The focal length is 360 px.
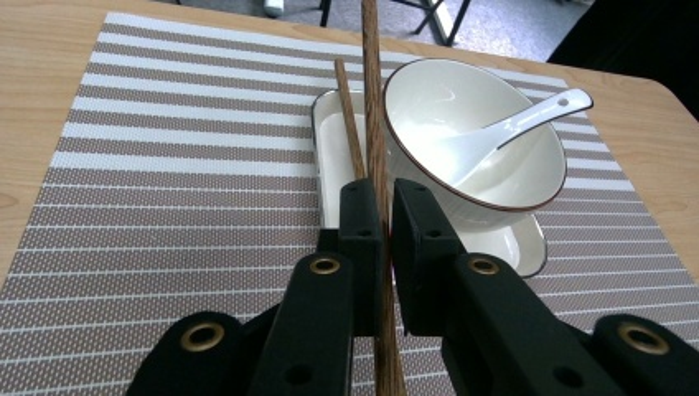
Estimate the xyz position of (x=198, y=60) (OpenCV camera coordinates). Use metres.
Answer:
(-0.113, -0.104, 0.269)

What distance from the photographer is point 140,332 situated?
166 mm

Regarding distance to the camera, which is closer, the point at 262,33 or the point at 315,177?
the point at 315,177

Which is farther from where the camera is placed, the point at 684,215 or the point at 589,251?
the point at 684,215

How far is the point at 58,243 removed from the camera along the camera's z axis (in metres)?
0.178

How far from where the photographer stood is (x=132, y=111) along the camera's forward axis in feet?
0.755

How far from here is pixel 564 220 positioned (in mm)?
278

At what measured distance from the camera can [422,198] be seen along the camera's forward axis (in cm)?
9.4

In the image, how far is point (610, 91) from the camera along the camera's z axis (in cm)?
40.9

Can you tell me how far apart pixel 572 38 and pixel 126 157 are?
4.769 feet

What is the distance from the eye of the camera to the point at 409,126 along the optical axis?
0.240 metres

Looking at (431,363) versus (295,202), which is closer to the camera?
(431,363)

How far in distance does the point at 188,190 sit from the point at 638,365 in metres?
0.212

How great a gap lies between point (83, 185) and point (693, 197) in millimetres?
499

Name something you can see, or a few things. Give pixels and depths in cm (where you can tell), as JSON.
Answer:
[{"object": "plate", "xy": [330, 155], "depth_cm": 25.0}, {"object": "dark wooden chopstick", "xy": [375, 131]}, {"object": "bowl", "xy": [473, 131], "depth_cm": 23.4}, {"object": "white spoon", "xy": [516, 124], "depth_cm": 22.5}, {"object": "woven placemat", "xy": [165, 165], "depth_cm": 21.5}]

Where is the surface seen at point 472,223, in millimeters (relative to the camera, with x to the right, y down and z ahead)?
(66, 14, 189)

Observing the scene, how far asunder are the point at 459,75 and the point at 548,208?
13.1cm

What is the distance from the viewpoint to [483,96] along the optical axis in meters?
0.241
